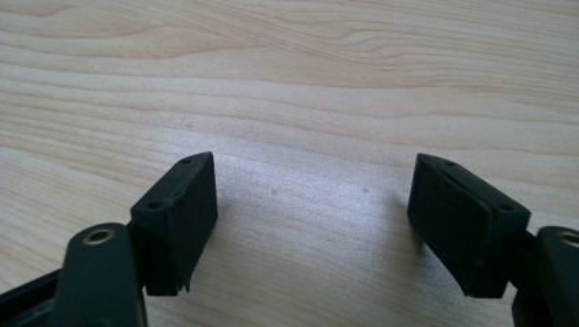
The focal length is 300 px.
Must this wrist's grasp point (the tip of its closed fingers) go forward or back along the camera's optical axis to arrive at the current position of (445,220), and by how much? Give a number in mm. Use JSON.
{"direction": "back", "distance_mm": 37}

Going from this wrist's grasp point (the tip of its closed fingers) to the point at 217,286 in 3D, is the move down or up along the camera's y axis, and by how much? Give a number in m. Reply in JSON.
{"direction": "down", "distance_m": 0.032}

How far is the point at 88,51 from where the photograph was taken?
0.470ft

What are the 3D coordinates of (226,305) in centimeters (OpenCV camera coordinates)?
(-1.9, 4.4, 9.0)

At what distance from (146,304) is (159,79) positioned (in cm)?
9.4

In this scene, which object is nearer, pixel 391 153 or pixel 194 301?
pixel 194 301

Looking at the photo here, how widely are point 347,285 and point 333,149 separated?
0.050 meters

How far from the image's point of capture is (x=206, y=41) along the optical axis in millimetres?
146

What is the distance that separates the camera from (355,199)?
0.350 feet

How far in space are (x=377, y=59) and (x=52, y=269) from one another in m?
0.152

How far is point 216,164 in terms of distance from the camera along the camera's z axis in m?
0.114

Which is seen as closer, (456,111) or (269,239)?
(269,239)

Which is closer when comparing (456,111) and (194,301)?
(194,301)

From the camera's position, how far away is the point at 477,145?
11.8 cm

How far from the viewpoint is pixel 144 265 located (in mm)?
62

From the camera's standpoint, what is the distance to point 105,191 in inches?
4.26

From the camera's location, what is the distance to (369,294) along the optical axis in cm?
9.2

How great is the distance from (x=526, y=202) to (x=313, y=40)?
0.113m

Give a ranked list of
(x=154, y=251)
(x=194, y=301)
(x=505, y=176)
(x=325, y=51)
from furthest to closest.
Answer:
(x=325, y=51) > (x=505, y=176) > (x=194, y=301) > (x=154, y=251)

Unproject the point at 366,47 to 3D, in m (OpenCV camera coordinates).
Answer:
(0.038, -0.057, 0.145)

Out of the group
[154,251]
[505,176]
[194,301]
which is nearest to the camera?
[154,251]

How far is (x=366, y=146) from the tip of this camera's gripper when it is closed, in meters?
0.026

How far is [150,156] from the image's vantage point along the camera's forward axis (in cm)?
11.5

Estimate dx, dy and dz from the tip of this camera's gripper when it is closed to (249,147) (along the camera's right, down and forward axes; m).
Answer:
(-0.024, -0.013, 0.005)

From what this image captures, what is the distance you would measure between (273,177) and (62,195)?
0.077 meters

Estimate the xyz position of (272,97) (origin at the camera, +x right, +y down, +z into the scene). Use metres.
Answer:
(-0.007, -0.029, 0.129)
